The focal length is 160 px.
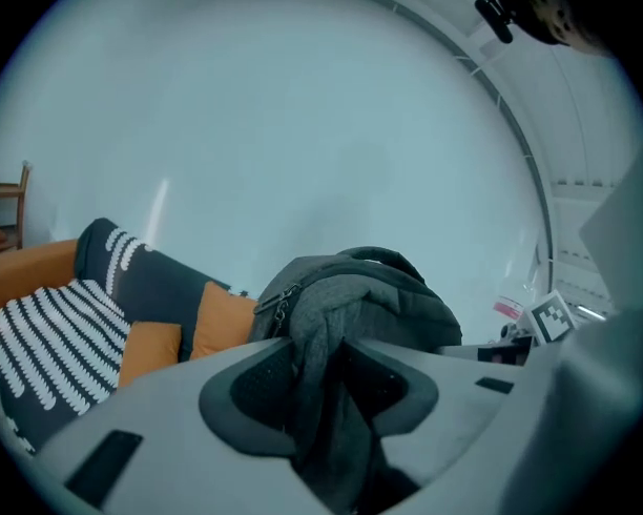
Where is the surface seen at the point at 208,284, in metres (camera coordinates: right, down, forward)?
(-0.342, 0.081, 0.417)

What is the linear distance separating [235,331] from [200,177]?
0.52 meters

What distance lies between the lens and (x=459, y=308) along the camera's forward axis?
32.46 inches

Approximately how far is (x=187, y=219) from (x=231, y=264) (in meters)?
0.23

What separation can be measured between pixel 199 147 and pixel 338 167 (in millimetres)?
510

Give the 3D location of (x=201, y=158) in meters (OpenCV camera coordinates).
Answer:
(-0.418, -0.350, 0.421)

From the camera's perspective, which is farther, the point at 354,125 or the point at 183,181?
the point at 354,125

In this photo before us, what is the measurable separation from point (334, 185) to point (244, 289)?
49.9 cm

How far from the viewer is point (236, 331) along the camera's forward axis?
378 millimetres

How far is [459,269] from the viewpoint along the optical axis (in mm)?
751

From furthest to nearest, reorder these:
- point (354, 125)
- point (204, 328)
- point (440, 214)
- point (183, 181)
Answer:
point (440, 214) → point (354, 125) → point (183, 181) → point (204, 328)

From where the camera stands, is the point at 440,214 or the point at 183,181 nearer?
the point at 183,181

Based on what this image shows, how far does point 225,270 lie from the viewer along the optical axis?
20.40 inches

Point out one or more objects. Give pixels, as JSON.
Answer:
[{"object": "backpack", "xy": [366, 297]}]

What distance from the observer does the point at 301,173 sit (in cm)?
50.4

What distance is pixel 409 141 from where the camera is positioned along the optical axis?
55.0cm

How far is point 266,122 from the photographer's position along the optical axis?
0.44 meters

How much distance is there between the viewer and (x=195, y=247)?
48.1 centimetres
